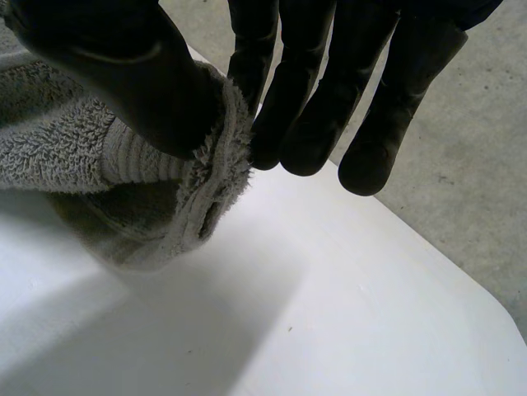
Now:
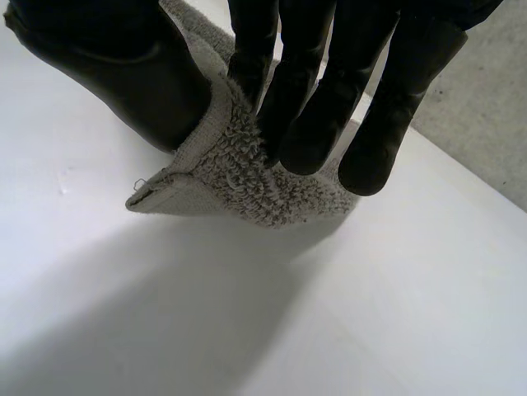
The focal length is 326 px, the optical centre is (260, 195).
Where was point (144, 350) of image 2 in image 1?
out of view
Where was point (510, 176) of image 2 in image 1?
[406, 202]
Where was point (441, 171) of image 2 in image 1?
[347, 196]
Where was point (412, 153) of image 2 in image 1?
[321, 178]
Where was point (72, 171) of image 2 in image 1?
out of view
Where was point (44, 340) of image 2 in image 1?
out of view
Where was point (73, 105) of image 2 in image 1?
out of view
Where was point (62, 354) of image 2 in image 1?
out of view
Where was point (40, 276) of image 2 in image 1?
out of view
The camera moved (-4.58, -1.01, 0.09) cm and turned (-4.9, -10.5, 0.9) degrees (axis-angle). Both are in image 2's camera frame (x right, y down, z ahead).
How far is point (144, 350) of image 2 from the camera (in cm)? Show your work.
Same point in image 1: out of view, so can't triangulate
Depth ≈ 21.1 cm
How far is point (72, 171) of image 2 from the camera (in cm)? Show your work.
Same point in image 1: out of view, so can't triangulate
Depth ≈ 29.2 cm
